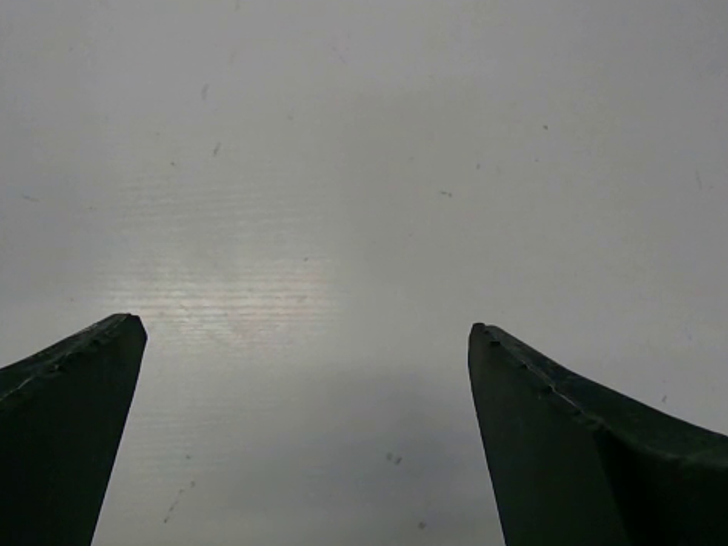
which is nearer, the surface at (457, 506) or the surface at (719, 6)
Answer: the surface at (457, 506)
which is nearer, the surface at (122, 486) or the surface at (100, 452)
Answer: the surface at (100, 452)
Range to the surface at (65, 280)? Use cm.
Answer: 34.6 centimetres
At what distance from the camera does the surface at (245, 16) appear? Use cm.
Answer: 37.7 centimetres
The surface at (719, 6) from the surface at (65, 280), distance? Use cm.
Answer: 45.0 centimetres
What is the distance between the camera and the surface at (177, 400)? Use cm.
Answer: 34.3 centimetres
